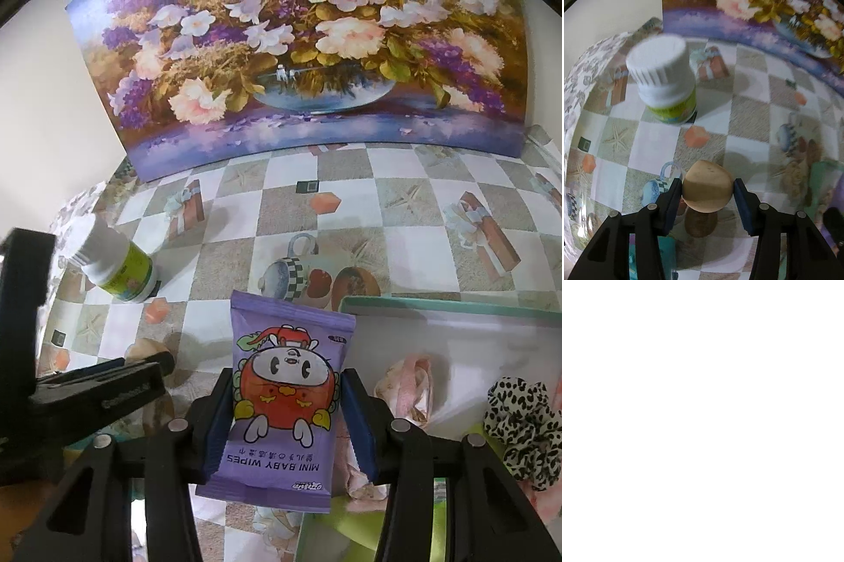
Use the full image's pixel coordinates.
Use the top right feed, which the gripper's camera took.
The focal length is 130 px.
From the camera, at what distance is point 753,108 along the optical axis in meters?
0.182

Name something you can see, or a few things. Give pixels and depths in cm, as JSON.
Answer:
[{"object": "checkered tablecloth", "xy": [750, 112], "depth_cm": 18.0}, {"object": "white bottle", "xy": [664, 84], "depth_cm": 9.2}]

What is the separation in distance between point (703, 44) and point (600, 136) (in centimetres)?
25.7

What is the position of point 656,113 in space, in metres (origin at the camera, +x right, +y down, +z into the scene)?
(-0.050, -0.029, 0.132)

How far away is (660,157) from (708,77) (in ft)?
0.461

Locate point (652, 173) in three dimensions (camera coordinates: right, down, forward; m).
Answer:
(-0.065, 0.042, 0.155)

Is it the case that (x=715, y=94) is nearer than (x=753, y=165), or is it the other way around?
(x=753, y=165)

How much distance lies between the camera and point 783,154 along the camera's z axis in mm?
164

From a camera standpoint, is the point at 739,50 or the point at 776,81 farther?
the point at 739,50

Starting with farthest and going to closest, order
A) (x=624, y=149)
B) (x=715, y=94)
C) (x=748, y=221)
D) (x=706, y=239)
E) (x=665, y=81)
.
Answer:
(x=715, y=94) → (x=624, y=149) → (x=706, y=239) → (x=665, y=81) → (x=748, y=221)

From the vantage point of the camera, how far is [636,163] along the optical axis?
15.7 cm

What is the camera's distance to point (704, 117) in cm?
17.7

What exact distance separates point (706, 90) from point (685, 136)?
0.077 m

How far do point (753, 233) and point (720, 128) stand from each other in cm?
13.2

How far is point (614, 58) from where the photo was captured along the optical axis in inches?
7.13

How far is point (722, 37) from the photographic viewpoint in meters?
0.222

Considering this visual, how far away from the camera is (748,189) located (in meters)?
0.152

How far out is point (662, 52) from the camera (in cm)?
7.8
